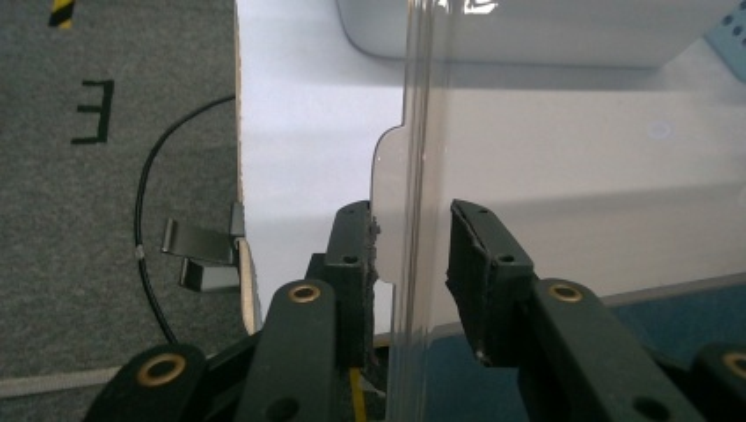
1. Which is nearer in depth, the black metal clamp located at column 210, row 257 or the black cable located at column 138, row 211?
The black metal clamp.
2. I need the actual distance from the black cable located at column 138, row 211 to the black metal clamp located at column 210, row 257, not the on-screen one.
28.3 in.
